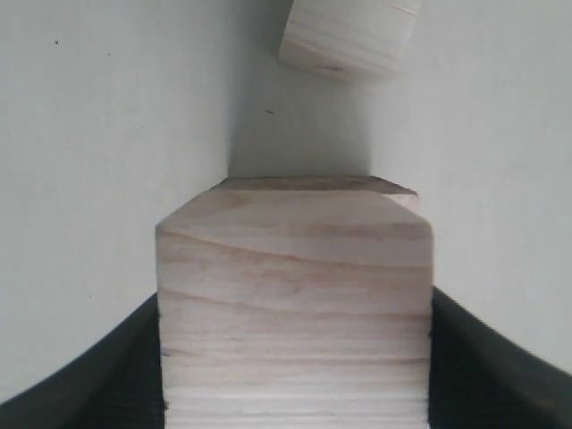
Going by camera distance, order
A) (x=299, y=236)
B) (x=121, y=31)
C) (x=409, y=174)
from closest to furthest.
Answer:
(x=299, y=236) < (x=121, y=31) < (x=409, y=174)

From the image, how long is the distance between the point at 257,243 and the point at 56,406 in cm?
4.7

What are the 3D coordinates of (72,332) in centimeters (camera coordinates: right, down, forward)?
(-11.4, 7.2, 23.9)

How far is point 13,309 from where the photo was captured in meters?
0.23

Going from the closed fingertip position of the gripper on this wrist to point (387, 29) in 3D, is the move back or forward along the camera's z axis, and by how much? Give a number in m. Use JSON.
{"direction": "forward", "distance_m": 0.063}

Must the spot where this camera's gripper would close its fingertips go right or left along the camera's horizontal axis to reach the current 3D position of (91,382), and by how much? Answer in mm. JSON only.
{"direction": "left", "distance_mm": 35}

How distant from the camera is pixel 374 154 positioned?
0.24 metres

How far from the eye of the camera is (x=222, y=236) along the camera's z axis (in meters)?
0.10

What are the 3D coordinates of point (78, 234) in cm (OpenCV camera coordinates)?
(-10.8, 2.0, 23.2)

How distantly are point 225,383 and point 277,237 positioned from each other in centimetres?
3.6

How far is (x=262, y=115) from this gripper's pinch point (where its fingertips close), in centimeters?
13.6

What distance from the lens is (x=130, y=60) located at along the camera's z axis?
224 mm

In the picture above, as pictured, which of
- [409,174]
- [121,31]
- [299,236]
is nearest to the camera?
[299,236]

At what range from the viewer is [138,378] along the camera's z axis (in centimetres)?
9.1

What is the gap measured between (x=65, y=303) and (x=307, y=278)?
0.609 ft

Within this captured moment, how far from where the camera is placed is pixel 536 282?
25.6 centimetres

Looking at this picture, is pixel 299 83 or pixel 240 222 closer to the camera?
pixel 240 222

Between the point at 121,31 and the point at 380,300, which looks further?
the point at 121,31

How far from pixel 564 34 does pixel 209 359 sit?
249 mm

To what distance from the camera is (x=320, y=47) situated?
0.18 metres

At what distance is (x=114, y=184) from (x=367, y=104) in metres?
0.14

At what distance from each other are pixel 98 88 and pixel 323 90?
0.12 meters

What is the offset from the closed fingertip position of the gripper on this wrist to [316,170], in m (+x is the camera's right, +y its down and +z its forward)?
(0.016, -0.048, 0.117)

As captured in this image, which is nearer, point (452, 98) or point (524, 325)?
point (452, 98)

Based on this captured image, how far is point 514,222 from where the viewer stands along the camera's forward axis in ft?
0.82

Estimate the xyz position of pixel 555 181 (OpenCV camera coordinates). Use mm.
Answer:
(151, -9, 249)

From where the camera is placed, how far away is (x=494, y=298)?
25.6 cm
